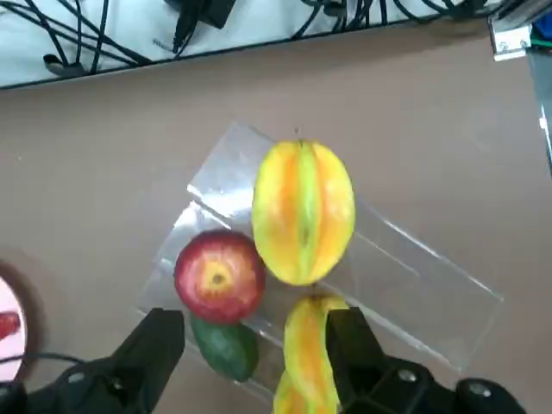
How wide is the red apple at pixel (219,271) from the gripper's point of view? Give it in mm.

73

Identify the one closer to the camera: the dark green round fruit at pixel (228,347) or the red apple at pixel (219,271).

red apple

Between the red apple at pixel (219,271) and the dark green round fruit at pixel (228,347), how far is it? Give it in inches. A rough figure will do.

5

